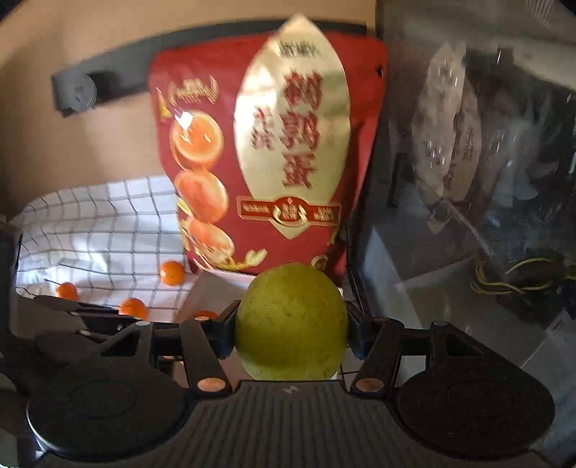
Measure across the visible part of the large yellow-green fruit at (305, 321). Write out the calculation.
Physical size ≈ 4.7 cm
Edge pixels: (235, 321), (347, 321)
Size in pixels = 347 − 235 = 112 px
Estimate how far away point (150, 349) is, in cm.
6.8
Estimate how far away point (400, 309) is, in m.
0.266
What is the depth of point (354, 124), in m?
0.257
